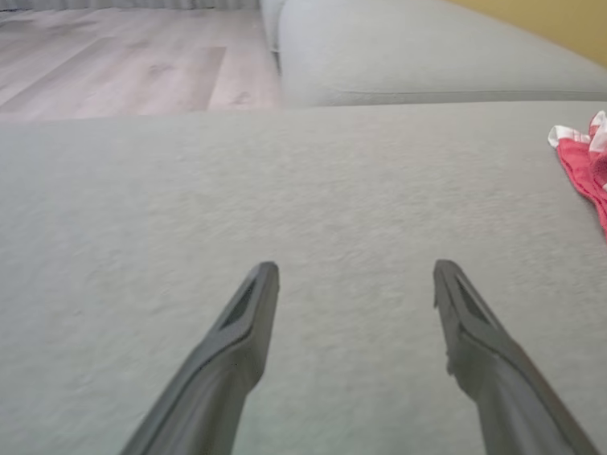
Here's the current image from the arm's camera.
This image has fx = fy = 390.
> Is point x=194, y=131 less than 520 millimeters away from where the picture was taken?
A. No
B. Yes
B
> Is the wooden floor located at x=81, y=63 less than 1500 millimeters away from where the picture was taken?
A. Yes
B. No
B
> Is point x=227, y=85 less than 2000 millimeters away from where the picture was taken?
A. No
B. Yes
B
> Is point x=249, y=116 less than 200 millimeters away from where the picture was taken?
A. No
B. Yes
A
